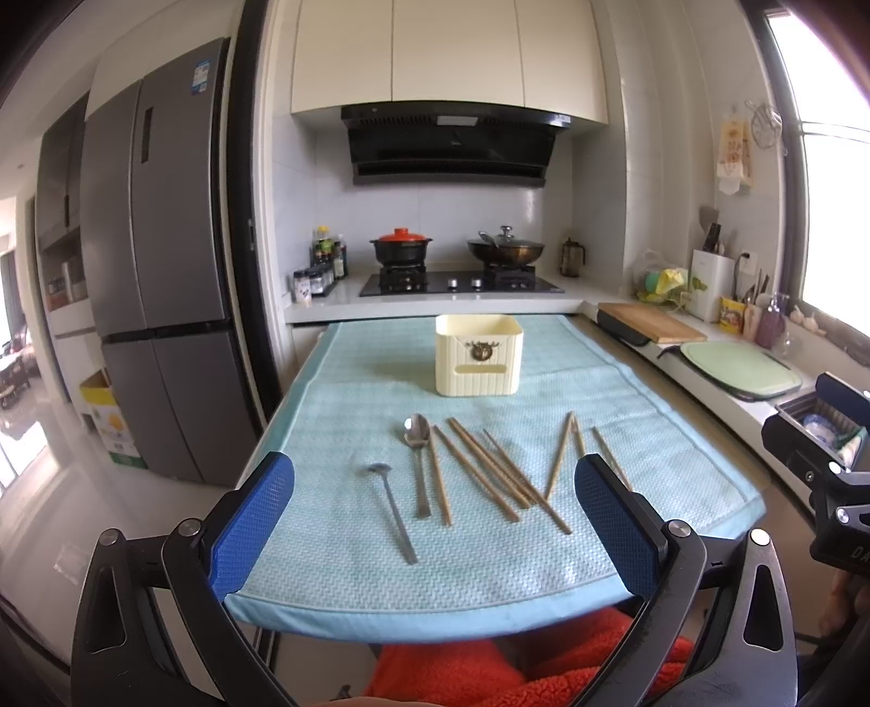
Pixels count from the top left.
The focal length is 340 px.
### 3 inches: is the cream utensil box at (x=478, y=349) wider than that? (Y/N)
Y

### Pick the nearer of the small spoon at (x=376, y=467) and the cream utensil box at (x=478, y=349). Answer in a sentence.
The small spoon is the nearer one.

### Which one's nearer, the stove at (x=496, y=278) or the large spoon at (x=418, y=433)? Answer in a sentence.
The closer one is the large spoon.

